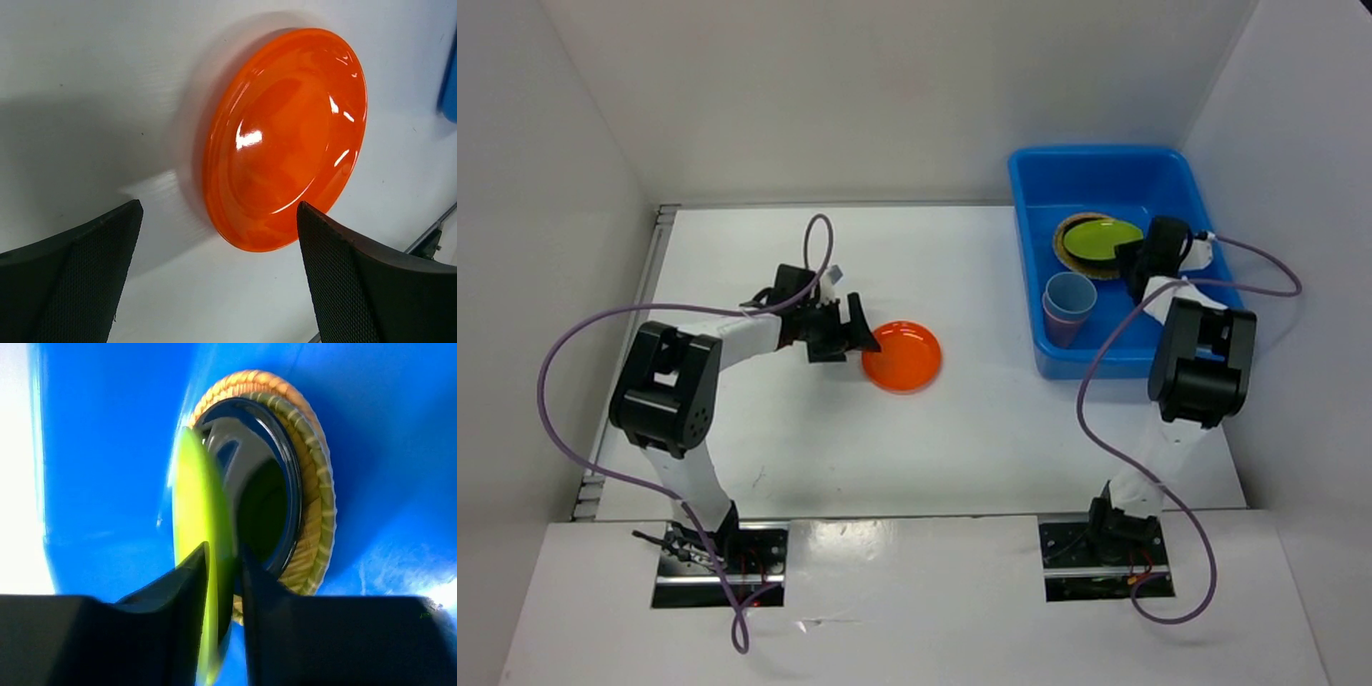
### how far do I still have to push forward to be even with the shiny orange plate located at (286, 136)
[centimeters] Roughly is fine. Leave out the unit.
6

### In which lateral direction, left or right, does the shiny orange plate located at (286, 136) sit relative to the gripper?
right

